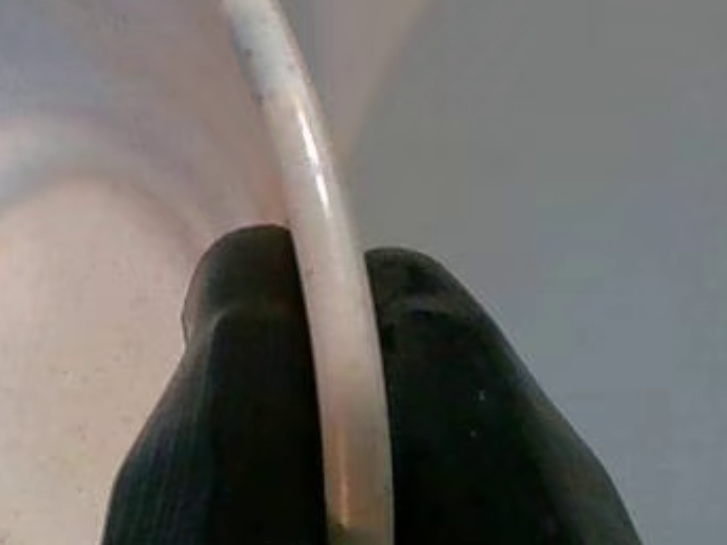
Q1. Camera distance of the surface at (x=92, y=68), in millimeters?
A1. 119 mm

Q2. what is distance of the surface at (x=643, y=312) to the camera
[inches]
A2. 7.0 in

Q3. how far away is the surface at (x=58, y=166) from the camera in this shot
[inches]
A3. 5.2 in

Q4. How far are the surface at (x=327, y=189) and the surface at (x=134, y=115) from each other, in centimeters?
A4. 6.6 cm

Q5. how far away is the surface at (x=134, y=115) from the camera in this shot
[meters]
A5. 0.121 m

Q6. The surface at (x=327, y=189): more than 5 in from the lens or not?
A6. No

